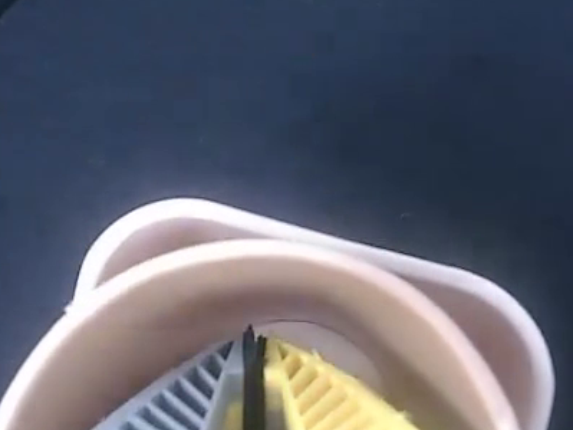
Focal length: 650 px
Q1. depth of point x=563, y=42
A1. 26.7 centimetres

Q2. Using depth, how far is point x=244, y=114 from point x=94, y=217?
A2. 8.3 centimetres

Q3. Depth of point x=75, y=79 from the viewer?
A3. 32.8 centimetres

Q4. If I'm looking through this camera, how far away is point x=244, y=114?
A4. 29.8 centimetres

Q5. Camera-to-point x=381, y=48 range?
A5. 28.8 centimetres

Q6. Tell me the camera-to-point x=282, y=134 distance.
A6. 29.0 centimetres

